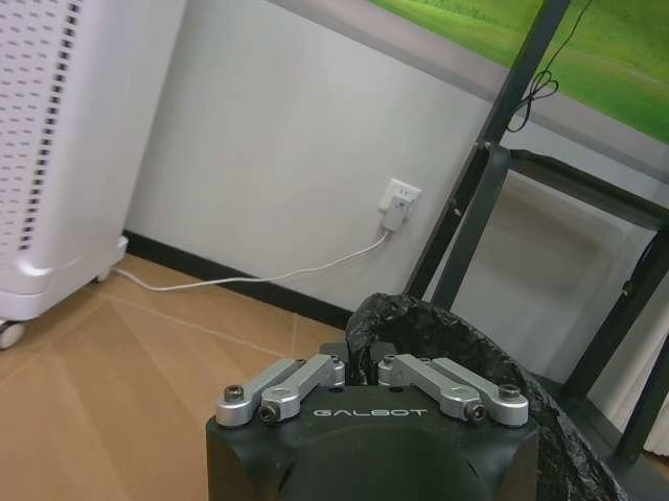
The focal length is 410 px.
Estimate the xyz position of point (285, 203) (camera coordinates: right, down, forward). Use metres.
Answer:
(-0.124, -0.133, 1.048)

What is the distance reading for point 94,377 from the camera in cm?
63.8

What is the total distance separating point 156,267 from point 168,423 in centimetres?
53.1

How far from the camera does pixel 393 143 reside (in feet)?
3.328

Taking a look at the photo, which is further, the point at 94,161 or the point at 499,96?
the point at 499,96

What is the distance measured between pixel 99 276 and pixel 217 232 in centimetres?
29.4

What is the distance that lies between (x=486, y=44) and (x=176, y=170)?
0.802 metres

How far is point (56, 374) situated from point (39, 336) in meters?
0.101

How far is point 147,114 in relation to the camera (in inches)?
29.45

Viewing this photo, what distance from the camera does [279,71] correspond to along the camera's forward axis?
3.143ft

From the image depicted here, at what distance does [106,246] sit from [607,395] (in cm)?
129.5

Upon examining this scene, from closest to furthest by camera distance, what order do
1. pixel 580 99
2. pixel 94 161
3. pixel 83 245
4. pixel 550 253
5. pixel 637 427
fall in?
1. pixel 94 161
2. pixel 83 245
3. pixel 637 427
4. pixel 580 99
5. pixel 550 253

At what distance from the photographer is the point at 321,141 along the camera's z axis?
1.007m

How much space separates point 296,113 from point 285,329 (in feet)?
1.733

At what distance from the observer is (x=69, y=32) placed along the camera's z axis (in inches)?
19.91

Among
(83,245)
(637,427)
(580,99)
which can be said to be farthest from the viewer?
(580,99)

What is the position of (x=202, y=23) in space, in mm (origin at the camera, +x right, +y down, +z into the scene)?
(-299, -524, 923)

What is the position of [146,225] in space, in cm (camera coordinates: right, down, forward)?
(-48.3, -7.6, 105.5)

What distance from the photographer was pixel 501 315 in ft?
3.819

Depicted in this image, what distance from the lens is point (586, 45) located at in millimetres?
962

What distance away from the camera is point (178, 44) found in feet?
3.064

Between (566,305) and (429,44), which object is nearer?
(429,44)

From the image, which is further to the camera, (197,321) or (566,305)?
(566,305)
